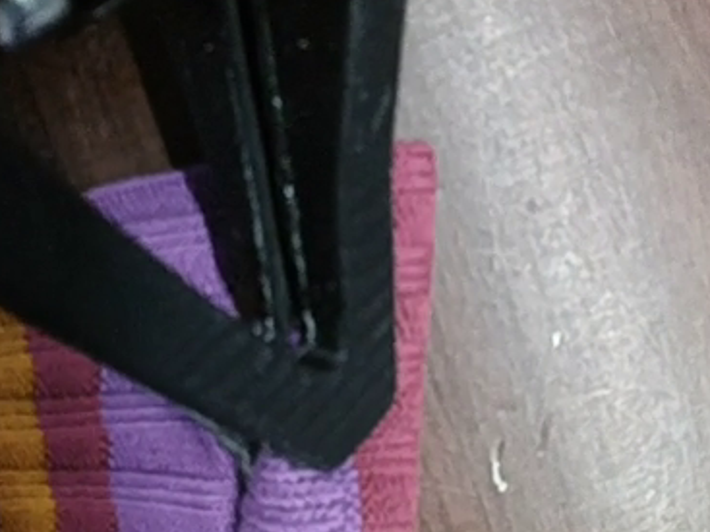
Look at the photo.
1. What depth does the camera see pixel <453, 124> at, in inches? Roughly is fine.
4 in
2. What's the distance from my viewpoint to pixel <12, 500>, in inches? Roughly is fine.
3 in
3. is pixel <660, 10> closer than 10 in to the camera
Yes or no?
yes
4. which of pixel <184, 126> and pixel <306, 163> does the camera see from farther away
pixel <184, 126>
